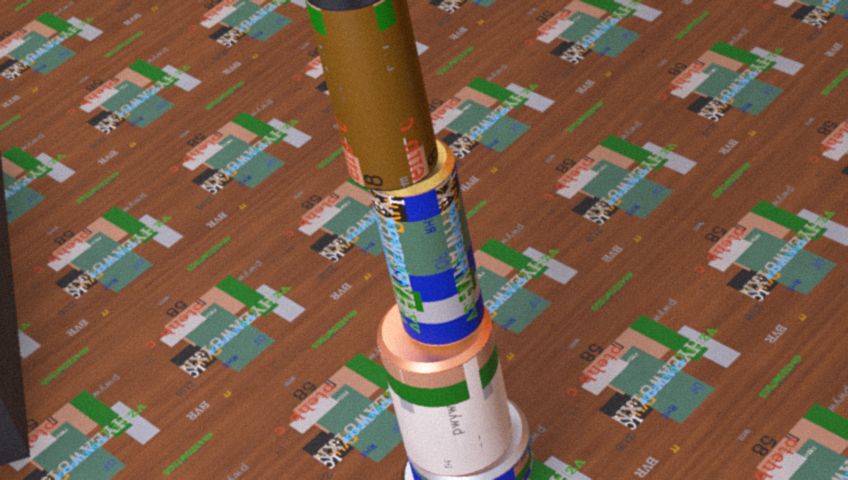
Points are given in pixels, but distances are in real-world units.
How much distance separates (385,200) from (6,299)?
53.1 cm

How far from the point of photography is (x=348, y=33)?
881 millimetres

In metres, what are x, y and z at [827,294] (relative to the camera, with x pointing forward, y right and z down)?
(1.277, 0.307, 0.041)

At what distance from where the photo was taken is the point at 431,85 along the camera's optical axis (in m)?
1.55

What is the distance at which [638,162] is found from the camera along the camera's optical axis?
1.42 m

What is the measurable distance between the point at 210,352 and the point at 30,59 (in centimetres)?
49.9

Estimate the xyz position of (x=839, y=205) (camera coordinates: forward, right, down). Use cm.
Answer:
(134.6, 33.3, -2.8)

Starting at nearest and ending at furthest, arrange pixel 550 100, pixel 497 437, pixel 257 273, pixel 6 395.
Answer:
1. pixel 497 437
2. pixel 6 395
3. pixel 257 273
4. pixel 550 100

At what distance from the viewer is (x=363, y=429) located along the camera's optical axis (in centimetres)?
125.4

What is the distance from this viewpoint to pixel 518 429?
3.729 ft

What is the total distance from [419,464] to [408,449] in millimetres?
12

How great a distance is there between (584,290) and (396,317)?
0.28 m

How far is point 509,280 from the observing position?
1345 millimetres

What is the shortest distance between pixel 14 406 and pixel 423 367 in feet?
1.31

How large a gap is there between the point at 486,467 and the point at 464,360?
107 millimetres

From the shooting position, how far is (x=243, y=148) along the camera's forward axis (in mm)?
1529

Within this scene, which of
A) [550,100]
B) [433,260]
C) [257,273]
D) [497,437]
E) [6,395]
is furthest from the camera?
[550,100]

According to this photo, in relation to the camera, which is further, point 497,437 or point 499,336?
point 499,336

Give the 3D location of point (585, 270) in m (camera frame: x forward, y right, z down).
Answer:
(1.339, 0.129, 0.024)

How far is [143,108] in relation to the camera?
5.248 ft

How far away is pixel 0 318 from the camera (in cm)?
133.6

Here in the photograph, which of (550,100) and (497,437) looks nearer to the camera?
(497,437)

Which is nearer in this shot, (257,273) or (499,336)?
(499,336)
